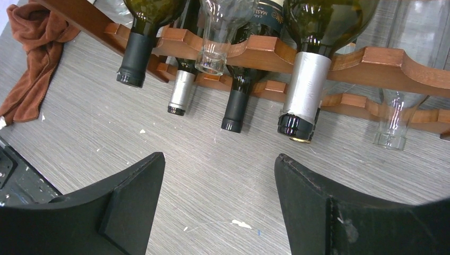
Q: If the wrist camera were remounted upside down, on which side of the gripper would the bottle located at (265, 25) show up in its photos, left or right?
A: left
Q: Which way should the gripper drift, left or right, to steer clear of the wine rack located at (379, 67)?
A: left
